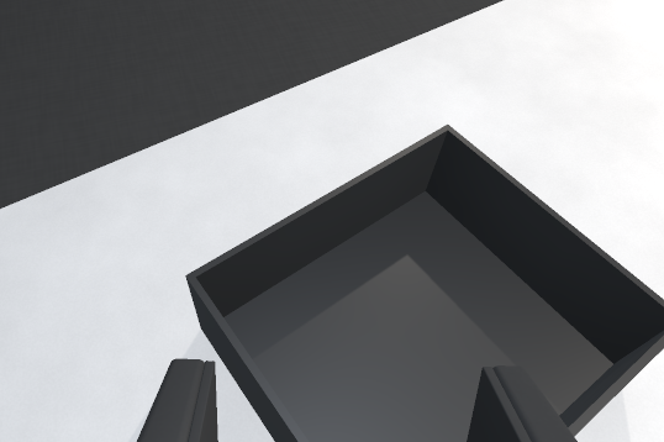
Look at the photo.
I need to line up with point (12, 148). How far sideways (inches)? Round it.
left: 6 in
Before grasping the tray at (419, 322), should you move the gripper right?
yes
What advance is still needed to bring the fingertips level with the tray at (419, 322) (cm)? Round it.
~7 cm
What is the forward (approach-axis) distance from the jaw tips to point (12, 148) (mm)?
~149 mm
